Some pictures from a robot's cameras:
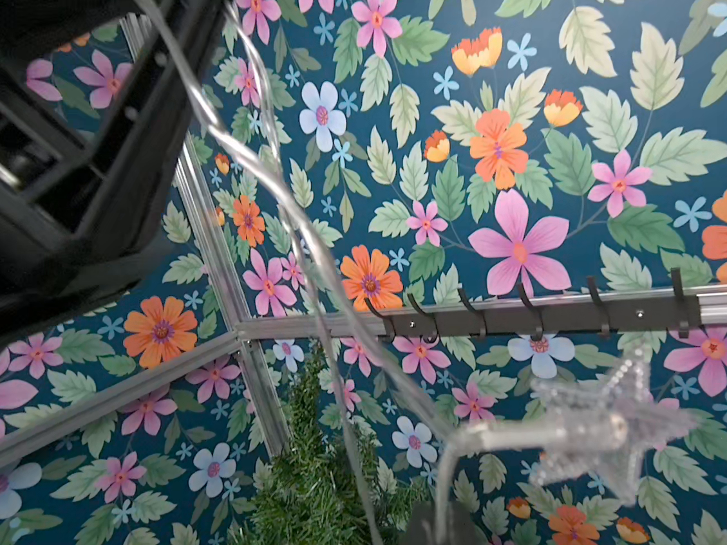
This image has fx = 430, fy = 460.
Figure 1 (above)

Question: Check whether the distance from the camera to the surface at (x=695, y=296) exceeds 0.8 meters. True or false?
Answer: false

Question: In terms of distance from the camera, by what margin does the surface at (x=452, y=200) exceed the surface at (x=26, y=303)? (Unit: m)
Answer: Close to 0.421 meters.

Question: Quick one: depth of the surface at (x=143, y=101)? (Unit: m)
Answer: Its depth is about 0.120 meters.

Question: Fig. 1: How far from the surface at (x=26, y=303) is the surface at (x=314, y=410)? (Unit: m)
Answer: Approximately 0.341 meters.

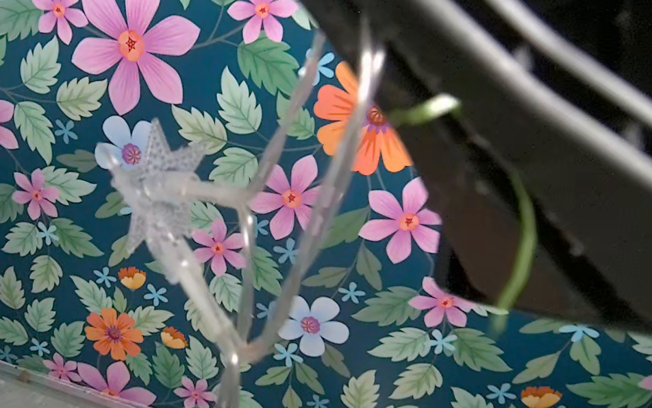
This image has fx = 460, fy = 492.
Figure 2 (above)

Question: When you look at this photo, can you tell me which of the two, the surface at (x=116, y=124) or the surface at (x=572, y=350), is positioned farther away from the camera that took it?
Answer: It's the surface at (x=572, y=350).

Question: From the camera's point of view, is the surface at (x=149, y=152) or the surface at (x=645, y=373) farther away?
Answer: The surface at (x=645, y=373), by depth.

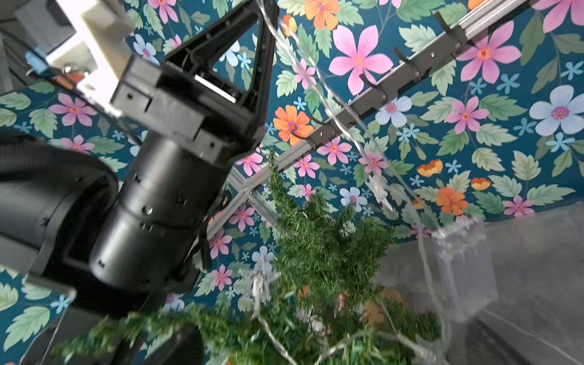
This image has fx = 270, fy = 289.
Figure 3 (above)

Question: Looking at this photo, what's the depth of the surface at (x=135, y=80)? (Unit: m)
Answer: The camera is 0.149 meters from the surface at (x=135, y=80).

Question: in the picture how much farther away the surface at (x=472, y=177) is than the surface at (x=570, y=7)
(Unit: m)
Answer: Something like 0.227 meters.

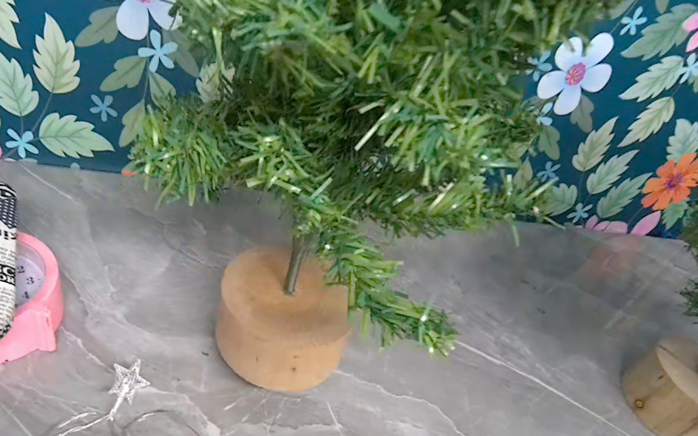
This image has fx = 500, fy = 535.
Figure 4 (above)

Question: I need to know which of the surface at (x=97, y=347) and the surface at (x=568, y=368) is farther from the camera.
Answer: The surface at (x=568, y=368) is more distant.

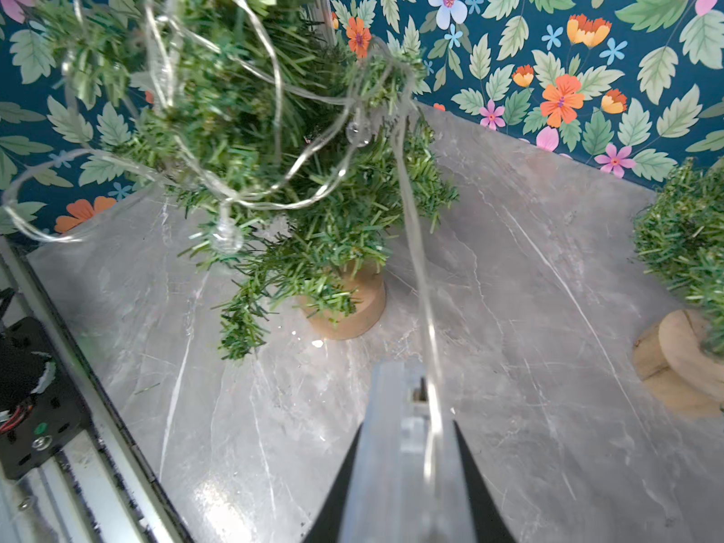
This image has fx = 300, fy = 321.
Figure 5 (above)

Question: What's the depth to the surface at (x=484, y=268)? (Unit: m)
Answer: 0.416 meters or so.

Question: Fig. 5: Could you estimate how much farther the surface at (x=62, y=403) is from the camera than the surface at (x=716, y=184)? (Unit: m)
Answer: The surface at (x=62, y=403) is 0.214 meters farther back.

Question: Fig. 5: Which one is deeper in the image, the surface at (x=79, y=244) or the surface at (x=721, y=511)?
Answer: The surface at (x=79, y=244) is farther.

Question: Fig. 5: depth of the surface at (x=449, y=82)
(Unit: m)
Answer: The surface at (x=449, y=82) sits about 0.616 meters away.

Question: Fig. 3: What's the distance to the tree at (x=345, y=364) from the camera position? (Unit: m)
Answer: About 0.186 meters from the camera.

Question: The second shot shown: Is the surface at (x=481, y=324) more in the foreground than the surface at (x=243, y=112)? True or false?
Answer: false

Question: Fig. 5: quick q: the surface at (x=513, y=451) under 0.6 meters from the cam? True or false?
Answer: true

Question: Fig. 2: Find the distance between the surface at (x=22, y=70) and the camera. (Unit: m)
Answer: It's 0.442 meters away.

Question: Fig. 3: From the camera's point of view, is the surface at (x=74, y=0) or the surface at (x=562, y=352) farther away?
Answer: It would be the surface at (x=562, y=352).

